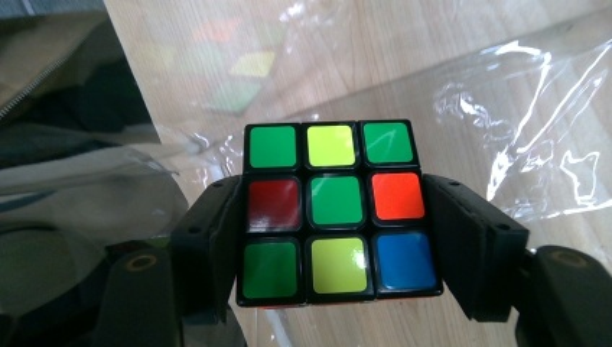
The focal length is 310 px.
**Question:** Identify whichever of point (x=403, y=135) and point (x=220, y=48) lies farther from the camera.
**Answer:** Point (x=220, y=48), it's more distant.

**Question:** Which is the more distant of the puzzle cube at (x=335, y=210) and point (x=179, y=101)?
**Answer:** I think point (x=179, y=101).

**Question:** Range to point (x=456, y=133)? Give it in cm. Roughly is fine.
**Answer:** 18 centimeters or so.

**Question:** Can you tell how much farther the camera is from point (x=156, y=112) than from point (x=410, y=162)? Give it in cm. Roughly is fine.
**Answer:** Looks like 10 centimeters.

